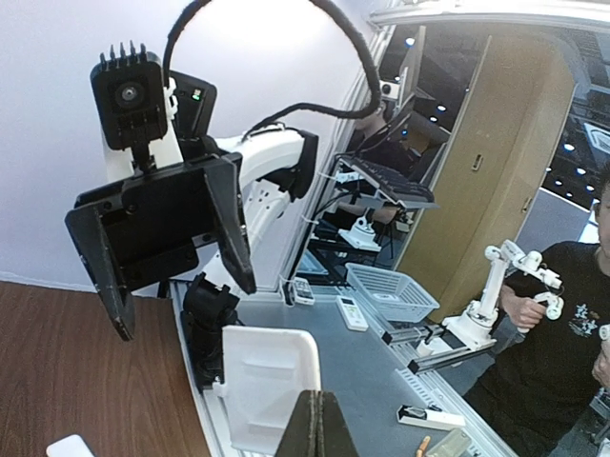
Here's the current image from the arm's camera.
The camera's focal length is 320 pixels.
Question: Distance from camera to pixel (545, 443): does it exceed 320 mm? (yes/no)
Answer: yes

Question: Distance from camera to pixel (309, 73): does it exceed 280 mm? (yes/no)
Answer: yes

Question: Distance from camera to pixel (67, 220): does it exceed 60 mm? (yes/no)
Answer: yes

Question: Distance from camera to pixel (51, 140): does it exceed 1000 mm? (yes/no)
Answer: no

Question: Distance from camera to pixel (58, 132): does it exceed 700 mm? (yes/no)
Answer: no

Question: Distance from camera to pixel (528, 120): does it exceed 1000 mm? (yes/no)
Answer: yes

